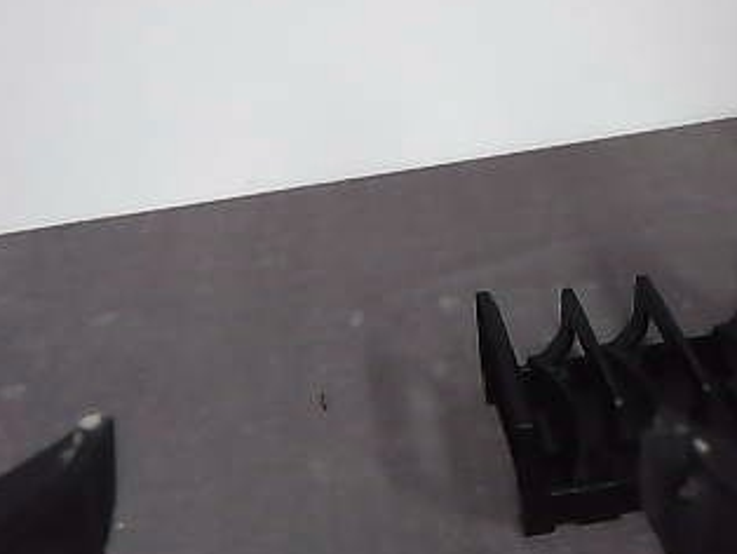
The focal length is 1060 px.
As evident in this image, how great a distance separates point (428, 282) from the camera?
77.9cm

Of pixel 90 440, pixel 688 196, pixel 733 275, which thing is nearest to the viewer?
pixel 90 440

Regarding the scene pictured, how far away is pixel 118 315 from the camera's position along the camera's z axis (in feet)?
2.608

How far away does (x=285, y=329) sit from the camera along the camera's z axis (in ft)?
2.480

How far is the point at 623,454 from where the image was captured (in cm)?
59.0

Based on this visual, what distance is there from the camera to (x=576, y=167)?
884 mm

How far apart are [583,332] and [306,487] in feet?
0.605

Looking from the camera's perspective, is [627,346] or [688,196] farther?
[688,196]

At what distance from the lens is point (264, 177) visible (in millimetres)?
911

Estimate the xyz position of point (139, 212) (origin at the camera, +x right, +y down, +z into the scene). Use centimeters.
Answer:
(-19.7, -5.6, 91.8)

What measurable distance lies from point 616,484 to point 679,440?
1.554 feet

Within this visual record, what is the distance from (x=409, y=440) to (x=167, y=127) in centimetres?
37.0

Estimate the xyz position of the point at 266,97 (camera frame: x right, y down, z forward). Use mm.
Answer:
(-84, -148, 870)

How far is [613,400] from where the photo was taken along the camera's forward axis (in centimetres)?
57.7

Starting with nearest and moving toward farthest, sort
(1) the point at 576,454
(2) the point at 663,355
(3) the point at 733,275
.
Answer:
(1) the point at 576,454 → (2) the point at 663,355 → (3) the point at 733,275

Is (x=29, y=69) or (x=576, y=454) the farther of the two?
(x=29, y=69)

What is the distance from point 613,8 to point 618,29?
0.063 ft

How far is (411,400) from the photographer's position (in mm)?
680

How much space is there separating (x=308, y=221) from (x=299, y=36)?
14.9 cm

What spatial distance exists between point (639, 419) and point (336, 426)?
0.606 ft

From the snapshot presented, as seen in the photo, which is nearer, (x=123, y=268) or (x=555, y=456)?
(x=555, y=456)

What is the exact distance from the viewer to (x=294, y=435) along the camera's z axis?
0.667 meters

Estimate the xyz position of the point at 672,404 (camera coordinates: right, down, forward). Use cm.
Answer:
(17.8, 7.5, 62.6)
